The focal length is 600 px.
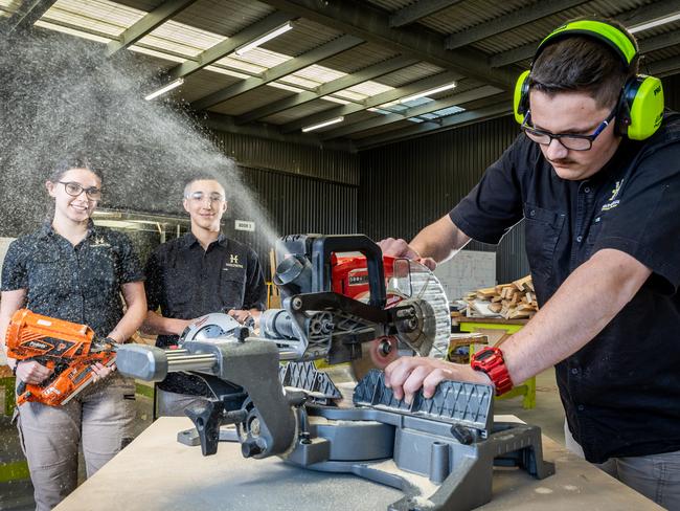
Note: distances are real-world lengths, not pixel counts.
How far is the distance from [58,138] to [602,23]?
6.11m

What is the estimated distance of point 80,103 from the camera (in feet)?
24.3

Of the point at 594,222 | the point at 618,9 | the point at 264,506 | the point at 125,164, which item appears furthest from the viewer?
the point at 125,164

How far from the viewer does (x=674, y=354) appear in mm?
1461

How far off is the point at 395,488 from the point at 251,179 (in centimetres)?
1242

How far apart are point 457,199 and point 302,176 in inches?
144

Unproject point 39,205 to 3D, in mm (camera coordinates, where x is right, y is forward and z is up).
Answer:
(-3639, 7242, 601)

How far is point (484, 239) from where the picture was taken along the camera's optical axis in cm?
199

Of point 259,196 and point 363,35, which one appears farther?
point 259,196

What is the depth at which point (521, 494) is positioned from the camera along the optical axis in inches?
48.3

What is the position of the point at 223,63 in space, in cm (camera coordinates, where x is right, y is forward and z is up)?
(-195, 1002, 321)

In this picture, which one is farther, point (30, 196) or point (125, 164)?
point (125, 164)

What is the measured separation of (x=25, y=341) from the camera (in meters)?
2.26

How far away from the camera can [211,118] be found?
1249 cm

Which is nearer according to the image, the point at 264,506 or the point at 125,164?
the point at 264,506

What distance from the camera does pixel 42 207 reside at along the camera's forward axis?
23.2 feet

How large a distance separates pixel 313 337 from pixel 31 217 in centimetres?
906

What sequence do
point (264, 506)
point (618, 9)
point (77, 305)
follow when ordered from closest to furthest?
point (264, 506)
point (77, 305)
point (618, 9)

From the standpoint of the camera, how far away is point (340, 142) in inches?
589

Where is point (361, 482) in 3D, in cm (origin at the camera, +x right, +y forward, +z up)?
(4, 125, -47)

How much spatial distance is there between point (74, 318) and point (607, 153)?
85.8 inches

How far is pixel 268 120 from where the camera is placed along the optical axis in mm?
13242

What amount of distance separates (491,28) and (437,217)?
5551mm
